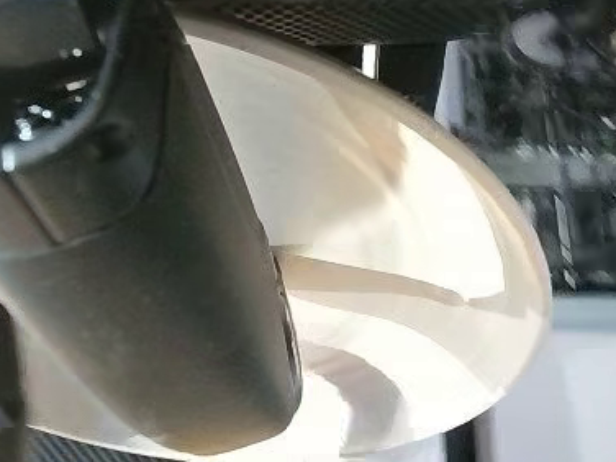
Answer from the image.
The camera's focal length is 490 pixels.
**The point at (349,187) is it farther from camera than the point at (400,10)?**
yes

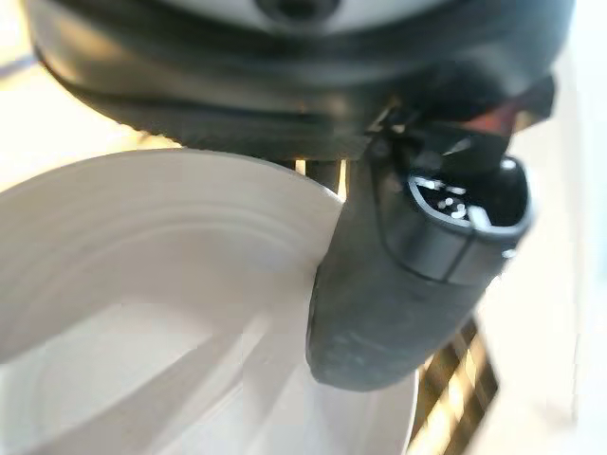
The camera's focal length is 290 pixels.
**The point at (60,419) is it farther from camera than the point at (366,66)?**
yes

